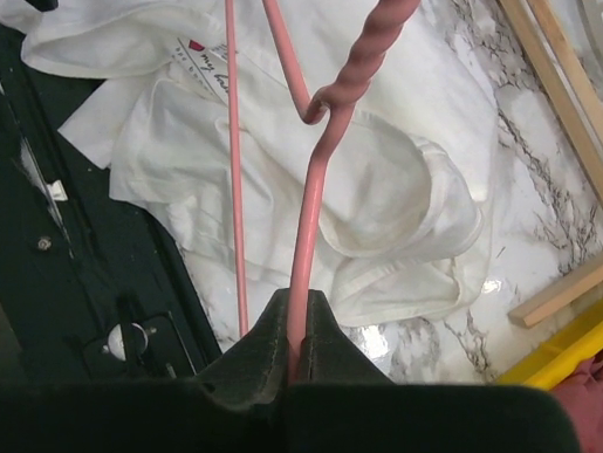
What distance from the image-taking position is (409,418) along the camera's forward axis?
3.2cm

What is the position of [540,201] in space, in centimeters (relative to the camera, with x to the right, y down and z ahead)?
(21.7, -2.2, 40.7)

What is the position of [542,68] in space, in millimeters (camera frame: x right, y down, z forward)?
(209, -137, 391)

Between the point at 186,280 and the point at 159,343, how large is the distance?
0.175ft

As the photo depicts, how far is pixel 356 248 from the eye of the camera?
324 mm

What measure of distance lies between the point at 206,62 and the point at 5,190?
18.4 centimetres

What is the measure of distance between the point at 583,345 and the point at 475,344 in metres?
0.09

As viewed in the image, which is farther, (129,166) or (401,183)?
(129,166)

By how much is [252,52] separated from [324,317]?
0.779 feet

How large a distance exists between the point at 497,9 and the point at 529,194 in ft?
0.55

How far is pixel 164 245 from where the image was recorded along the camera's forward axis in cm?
37.0

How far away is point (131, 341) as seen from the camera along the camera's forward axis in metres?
0.36

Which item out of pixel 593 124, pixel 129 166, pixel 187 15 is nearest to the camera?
pixel 187 15

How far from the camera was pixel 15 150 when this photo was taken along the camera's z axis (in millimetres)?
356

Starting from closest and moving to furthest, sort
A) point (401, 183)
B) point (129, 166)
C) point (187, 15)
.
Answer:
point (401, 183)
point (187, 15)
point (129, 166)

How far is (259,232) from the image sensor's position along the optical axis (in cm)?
32.4

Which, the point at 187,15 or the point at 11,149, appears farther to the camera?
the point at 11,149

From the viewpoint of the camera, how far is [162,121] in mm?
325

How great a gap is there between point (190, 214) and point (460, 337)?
25.3 centimetres

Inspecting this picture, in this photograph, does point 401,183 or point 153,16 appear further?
point 153,16

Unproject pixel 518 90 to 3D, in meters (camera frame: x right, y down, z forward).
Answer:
(0.195, -0.122, 0.407)

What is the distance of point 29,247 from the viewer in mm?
355

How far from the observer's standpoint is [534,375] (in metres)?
0.35
